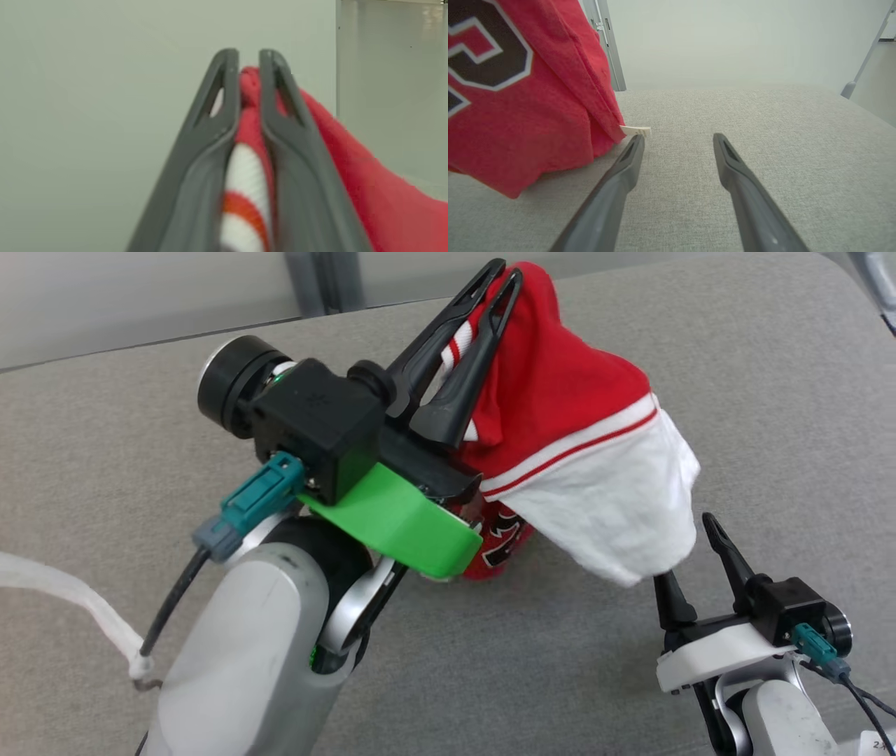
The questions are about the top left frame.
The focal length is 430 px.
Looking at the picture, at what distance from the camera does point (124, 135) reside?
0.744 meters

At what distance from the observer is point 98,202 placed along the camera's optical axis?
0.751 meters

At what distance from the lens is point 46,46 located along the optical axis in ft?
1.987

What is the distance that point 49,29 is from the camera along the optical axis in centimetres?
60.1

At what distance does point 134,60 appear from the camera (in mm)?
709

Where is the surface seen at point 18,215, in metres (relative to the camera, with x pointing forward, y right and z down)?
(0.663, -0.302, 0.129)

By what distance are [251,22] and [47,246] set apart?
1.777 feet

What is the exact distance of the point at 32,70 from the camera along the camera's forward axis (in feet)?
1.985

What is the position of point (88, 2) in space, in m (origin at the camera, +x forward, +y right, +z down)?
(0.625, -0.205, -0.185)

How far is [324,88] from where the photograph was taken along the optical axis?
109.0 cm

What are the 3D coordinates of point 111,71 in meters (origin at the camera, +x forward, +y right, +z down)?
(0.687, -0.181, -0.088)

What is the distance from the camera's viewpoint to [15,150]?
2.059 ft

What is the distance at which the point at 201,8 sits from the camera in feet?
2.519
